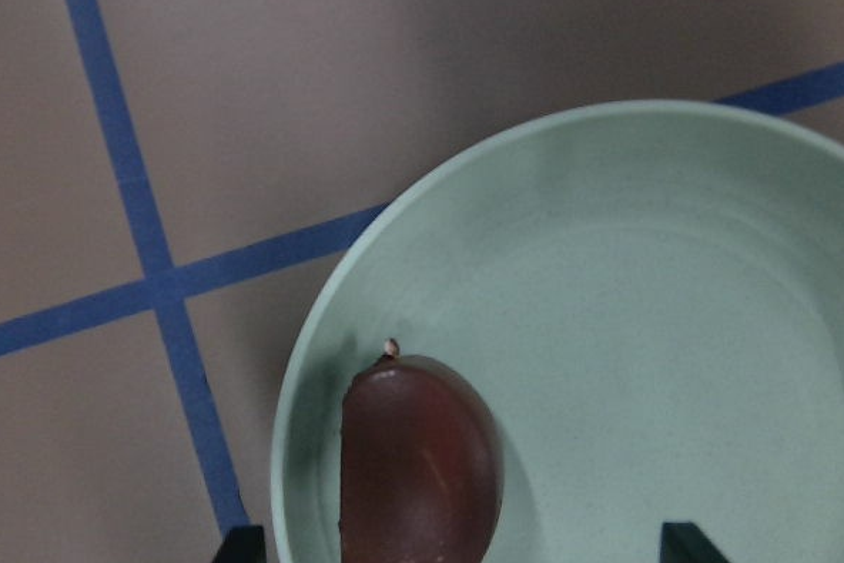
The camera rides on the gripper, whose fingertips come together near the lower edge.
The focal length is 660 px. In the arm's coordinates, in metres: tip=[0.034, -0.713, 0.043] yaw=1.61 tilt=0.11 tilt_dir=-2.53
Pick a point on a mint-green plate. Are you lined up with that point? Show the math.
Mint-green plate: at (633, 270)
Spot straight below the gripper: (458, 541)
Error right in the picture ≈ 0.053 m
Error up in the picture ≈ 0.066 m
Picture right, in the arm's axes = (cos(yaw), sin(yaw)) = (cos(1.61), sin(1.61)) = (-0.039, 0.999)
Picture up, in the arm's axes = (-sin(yaw), cos(yaw)) = (-0.999, -0.039)
Move = error right × picture right + error up × picture up = 0.053 × (-0.039, 0.999) + 0.066 × (-0.999, -0.039) = (-0.068, 0.050) m
Goal = tip + move = (0.034, -0.713) + (-0.068, 0.050) = (-0.034, -0.663) m
Length of the move = √((-0.068)² + 0.050²) = 0.084 m
Lined up (within 0.02 m)? 0.084 ≥ 0.02, so no
